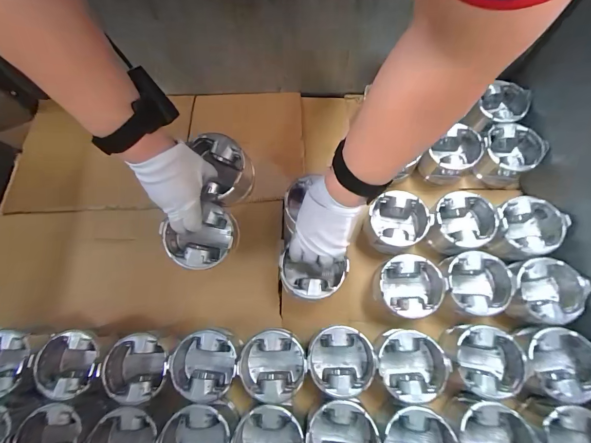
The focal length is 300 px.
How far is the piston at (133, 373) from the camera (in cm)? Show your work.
Edge pixels: (134, 333), (133, 405)
Actual size ~ 11.4 cm
Size in the image = sqrt((134 - 133)**2 + (405 - 333)**2) = 72 px
Distance from the camera = focal length * actual size / size in the image = 300 * 11.4 / 72 = 47.5 cm
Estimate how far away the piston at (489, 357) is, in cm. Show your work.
Edge pixels: (445, 352), (524, 352)
Actual size ~ 12.2 cm
Size in the image = 524 - 445 = 79 px
Distance from the camera = focal length * actual size / size in the image = 300 * 12.2 / 79 = 46.3 cm
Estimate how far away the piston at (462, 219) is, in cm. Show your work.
Edge pixels: (430, 228), (498, 228)
Actual size ~ 11.9 cm
Size in the image = 498 - 430 = 68 px
Distance from the camera = focal length * actual size / size in the image = 300 * 11.9 / 68 = 52.5 cm
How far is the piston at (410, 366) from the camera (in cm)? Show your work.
Edge pixels: (415, 330), (415, 405)
Actual size ~ 11.6 cm
Size in the image = 405 - 330 = 75 px
Distance from the camera = focal length * actual size / size in the image = 300 * 11.6 / 75 = 46.4 cm
